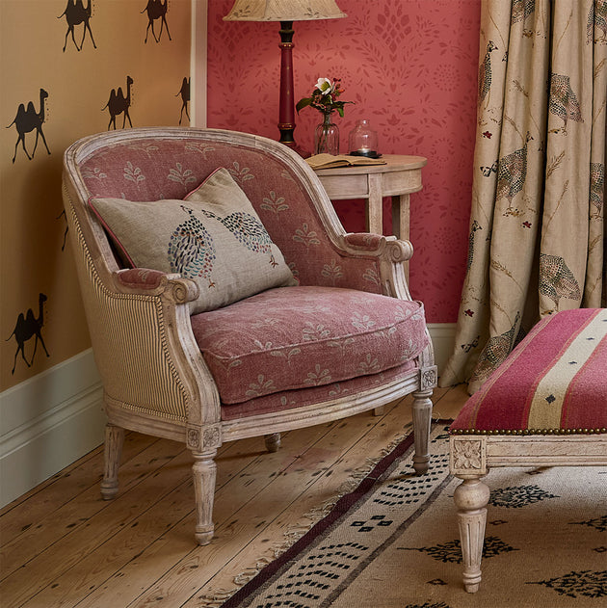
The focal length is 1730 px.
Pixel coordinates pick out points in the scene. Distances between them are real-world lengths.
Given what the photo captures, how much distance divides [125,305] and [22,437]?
2.26ft

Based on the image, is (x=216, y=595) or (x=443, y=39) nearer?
(x=216, y=595)

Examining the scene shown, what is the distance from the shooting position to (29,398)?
4.71 meters

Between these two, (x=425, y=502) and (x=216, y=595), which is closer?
(x=216, y=595)

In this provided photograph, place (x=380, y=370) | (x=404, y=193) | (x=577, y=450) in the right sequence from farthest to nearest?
(x=404, y=193) > (x=380, y=370) > (x=577, y=450)

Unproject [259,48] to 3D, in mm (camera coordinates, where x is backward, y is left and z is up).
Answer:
(-6631, 168, 977)

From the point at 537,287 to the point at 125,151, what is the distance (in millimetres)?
2111

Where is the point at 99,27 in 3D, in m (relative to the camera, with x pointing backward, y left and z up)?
(-5.24, 0.62, 0.84)

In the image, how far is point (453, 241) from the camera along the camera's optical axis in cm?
662

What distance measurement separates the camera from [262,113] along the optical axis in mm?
6713

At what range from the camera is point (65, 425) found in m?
4.98

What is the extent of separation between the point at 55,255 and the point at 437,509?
1.38 metres

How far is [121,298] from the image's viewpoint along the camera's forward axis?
4.17 m

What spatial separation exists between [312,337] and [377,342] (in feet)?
0.82

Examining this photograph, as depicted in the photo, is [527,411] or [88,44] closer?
[527,411]

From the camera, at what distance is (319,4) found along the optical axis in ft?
19.2

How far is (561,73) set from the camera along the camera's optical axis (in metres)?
5.91

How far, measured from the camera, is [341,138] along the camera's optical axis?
663cm

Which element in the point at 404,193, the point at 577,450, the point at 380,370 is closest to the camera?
the point at 577,450

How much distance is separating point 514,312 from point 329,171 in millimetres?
1043

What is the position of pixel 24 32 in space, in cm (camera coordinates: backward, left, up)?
(-453, 73, 71)

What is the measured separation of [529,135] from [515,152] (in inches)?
3.2

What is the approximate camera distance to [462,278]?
6.69 metres
